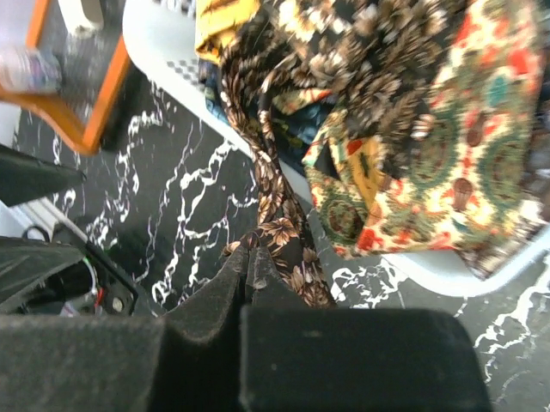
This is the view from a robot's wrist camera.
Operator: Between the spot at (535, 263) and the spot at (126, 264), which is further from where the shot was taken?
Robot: spot at (126, 264)
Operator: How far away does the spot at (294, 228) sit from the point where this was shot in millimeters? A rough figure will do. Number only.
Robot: 165
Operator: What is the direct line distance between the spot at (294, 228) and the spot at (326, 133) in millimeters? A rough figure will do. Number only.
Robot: 104
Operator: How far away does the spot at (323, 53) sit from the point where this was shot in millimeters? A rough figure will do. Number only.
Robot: 206
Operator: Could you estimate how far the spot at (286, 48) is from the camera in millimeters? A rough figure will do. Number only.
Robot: 223
